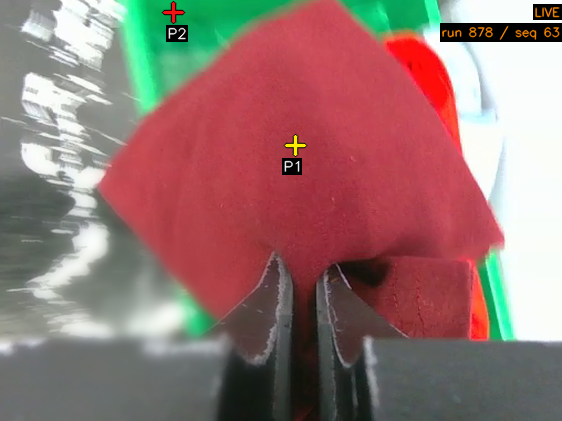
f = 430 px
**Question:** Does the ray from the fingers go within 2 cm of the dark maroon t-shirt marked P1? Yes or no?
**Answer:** no

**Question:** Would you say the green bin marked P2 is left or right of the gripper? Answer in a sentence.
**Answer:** It's left for the green bin marked P2.

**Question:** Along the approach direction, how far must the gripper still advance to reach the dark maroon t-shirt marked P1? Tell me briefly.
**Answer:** 2.4 cm in the pointing direction.

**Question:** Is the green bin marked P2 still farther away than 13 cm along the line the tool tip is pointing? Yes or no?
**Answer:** yes

